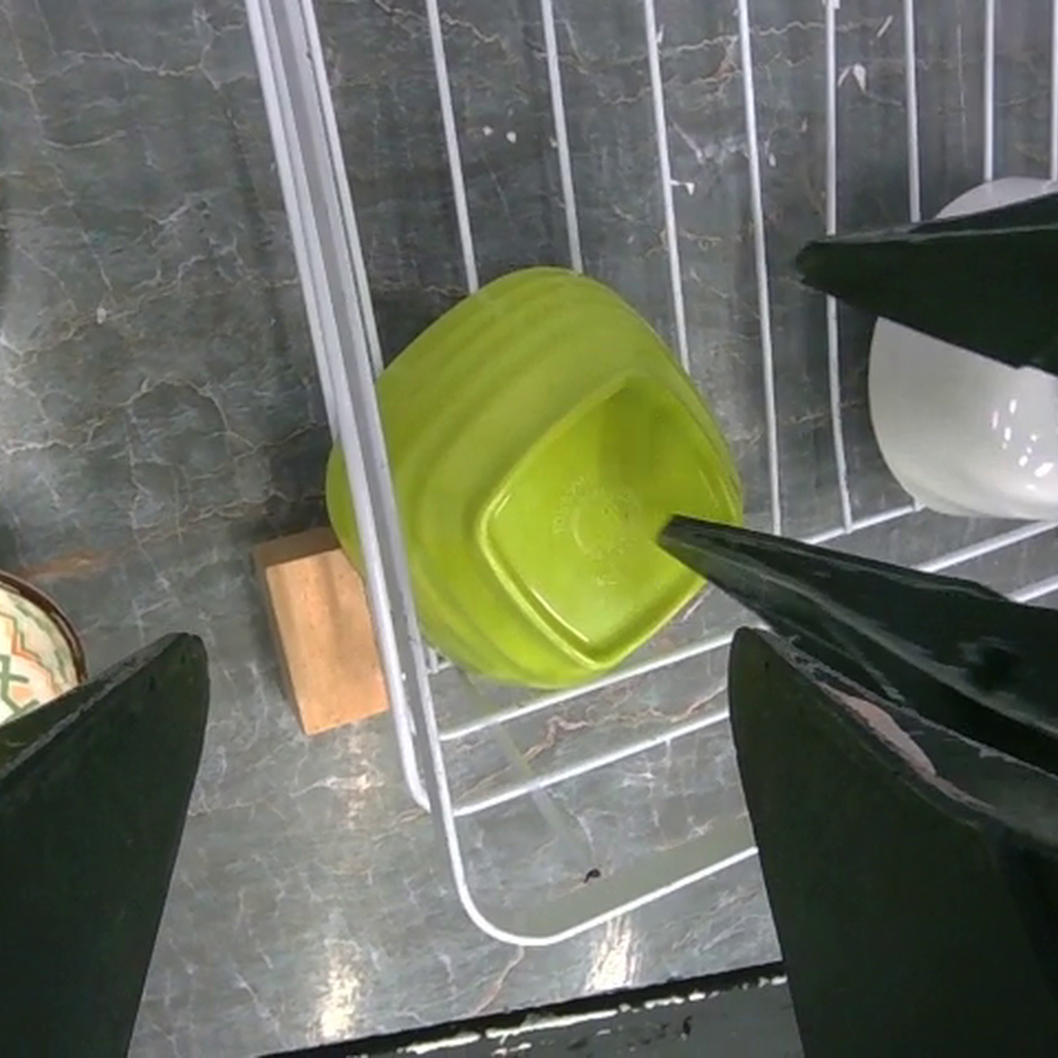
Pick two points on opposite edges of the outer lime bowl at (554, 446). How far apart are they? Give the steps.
Actual size ≈ 9.3 cm
Edge pixels: (434, 323), (644, 638)
Apparent size = √((644 − 434)² + (638 − 323)²) = 379 px
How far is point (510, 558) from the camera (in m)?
0.215
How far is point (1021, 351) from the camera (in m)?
0.213
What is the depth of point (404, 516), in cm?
21.8
